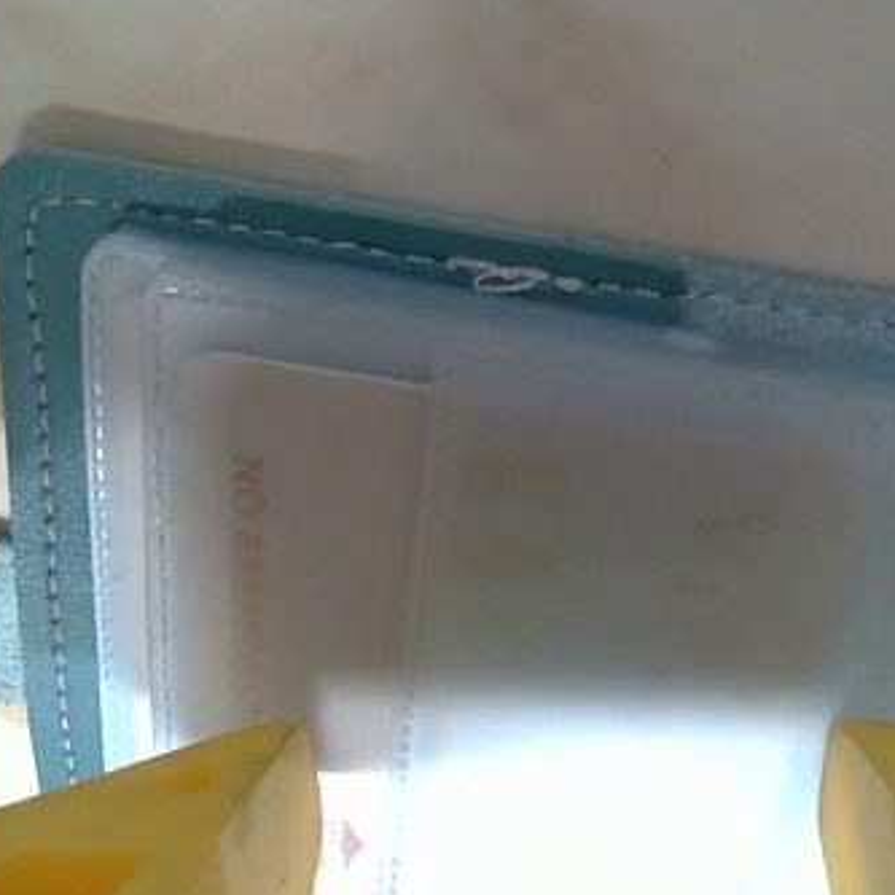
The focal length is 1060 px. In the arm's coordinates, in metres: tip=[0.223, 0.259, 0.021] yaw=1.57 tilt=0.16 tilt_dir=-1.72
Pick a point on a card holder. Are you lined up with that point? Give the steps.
Card holder: pixel (700, 555)
Spot straight below the gripper: (583, 715)
Offset right in the image ≈ 0.010 m
Offset up in the image ≈ 0.019 m
Image right, in the arm's axes = (cos(yaw), sin(yaw)) = (cos(1.57), sin(1.57)) = (0.001, 1.000)
Image up, in the arm's axes = (-sin(yaw), cos(yaw)) = (-1.000, 0.001)
Move = offset right * image right + offset up * image up = 0.010 * (0.001, 1.000) + 0.019 * (-1.000, 0.001) = (-0.019, 0.010) m
Target = tip + move = (0.223, 0.259) + (-0.019, 0.010) = (0.204, 0.269) m
Length of the move = sqrt((-0.019)^2 + 0.010^2) = 0.021 m
Lined up (within 0.02 m)? 0.021 >= 0.02, so no
